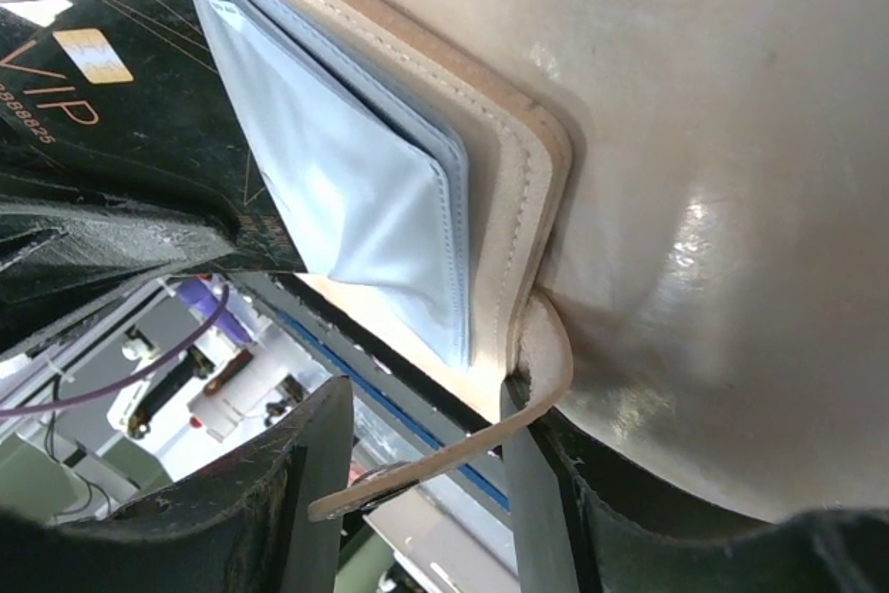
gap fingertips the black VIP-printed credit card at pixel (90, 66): 10 cm.
